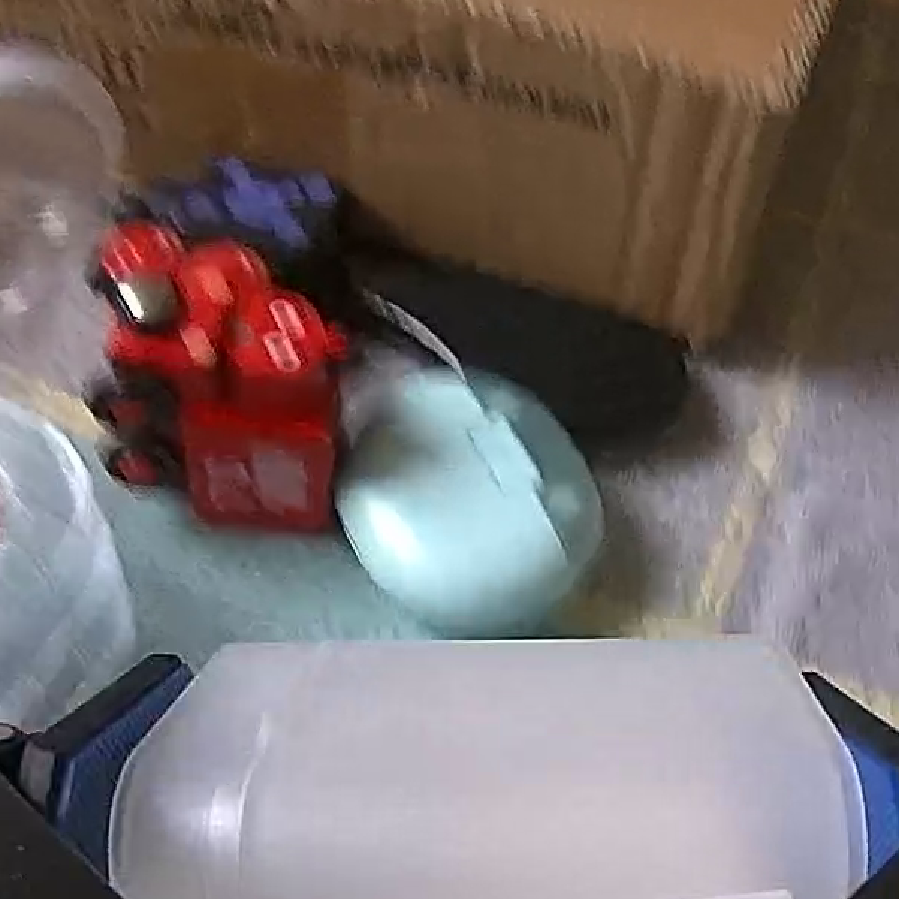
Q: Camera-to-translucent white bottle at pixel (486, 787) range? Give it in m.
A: 0.105m
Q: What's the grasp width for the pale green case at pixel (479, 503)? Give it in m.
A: 0.055m
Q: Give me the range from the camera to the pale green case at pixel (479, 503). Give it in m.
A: 0.220m
